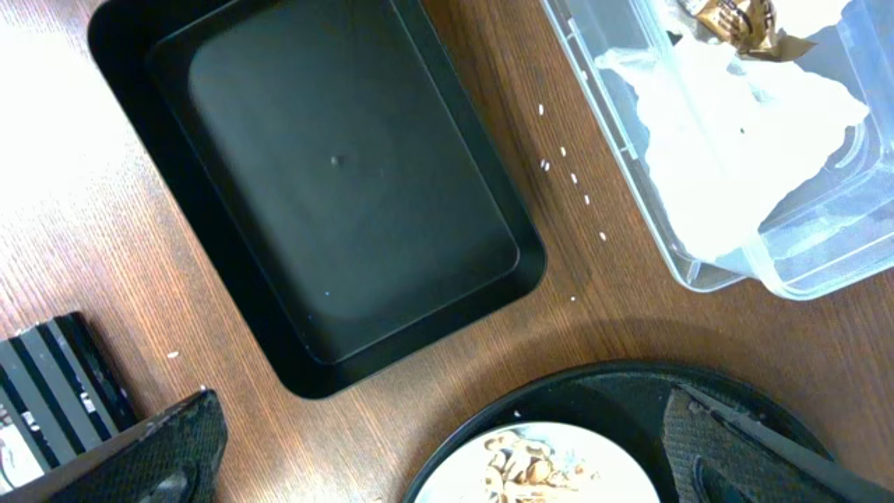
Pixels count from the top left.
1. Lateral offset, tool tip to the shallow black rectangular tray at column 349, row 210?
Left 6.8 cm
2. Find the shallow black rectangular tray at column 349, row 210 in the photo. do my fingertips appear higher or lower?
Lower
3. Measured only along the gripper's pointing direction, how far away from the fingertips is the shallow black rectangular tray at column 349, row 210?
22.6 cm
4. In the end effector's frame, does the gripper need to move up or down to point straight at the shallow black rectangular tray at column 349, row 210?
Down
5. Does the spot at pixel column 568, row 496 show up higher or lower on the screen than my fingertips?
Lower
